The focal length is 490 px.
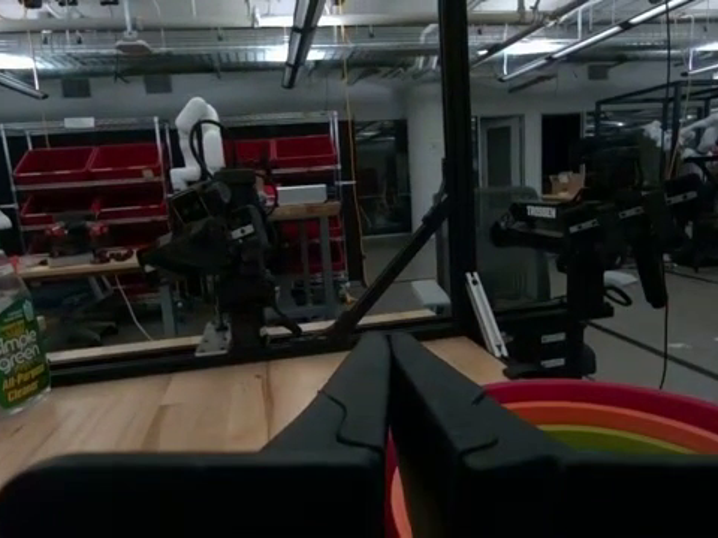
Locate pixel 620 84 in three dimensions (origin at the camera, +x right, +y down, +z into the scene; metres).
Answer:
(2.949, -2.088, 5.470)

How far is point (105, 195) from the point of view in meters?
3.591

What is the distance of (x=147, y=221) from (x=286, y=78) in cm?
237.7

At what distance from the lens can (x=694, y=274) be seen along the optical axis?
4694mm

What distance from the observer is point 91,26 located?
4.032 metres

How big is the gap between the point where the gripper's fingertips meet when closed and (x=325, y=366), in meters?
0.640

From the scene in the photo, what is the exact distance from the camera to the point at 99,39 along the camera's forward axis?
432.5 centimetres

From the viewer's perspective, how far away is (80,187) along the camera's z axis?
11.556 ft

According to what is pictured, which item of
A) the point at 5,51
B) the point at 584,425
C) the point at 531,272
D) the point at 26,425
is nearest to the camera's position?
the point at 584,425

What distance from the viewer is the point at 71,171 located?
3.544m

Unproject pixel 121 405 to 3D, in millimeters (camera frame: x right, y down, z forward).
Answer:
(-317, 183, 639)

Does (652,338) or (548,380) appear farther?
(652,338)

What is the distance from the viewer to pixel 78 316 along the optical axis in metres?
3.398

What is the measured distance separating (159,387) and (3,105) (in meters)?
5.178

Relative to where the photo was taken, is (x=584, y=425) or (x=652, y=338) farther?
(x=652, y=338)

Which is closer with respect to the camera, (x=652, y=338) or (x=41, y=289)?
(x=652, y=338)

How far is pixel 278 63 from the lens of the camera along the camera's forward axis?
4897 mm

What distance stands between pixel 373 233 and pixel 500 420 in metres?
5.079

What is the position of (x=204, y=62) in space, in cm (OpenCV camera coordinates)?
(-155.7, -208.2, 484.6)

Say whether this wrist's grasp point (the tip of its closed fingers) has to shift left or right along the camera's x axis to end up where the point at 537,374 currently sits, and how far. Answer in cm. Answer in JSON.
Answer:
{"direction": "right", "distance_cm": 23.8}

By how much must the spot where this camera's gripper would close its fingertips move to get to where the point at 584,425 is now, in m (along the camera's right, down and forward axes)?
(0.148, 0.089, 0.228)

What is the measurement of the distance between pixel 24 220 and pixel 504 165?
4515 mm

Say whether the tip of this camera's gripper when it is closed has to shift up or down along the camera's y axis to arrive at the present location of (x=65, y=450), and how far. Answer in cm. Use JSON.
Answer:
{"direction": "down", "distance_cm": 18.2}

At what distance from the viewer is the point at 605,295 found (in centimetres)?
85.6

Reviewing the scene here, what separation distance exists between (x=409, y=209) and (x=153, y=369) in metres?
4.616

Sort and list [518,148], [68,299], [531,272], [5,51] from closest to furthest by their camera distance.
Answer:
[531,272] → [68,299] → [5,51] → [518,148]

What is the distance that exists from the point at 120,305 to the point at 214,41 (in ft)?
8.546
